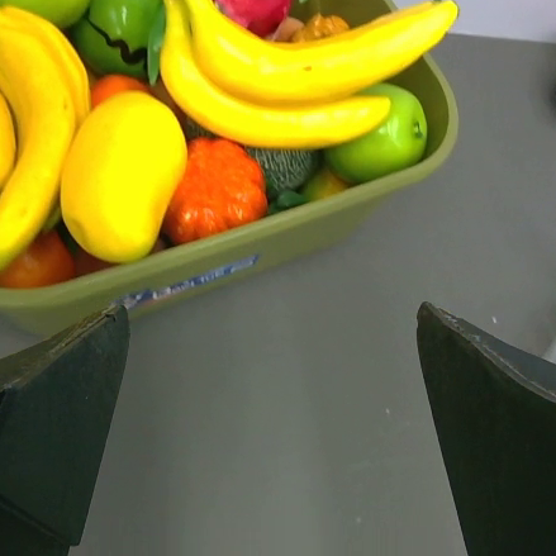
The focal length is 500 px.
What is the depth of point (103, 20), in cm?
35.9
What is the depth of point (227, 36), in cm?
29.2
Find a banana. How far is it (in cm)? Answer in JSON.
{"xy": [315, 126], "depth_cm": 32.2}
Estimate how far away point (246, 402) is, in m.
0.42
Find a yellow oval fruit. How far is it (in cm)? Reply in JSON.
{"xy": [124, 166], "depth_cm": 26.5}
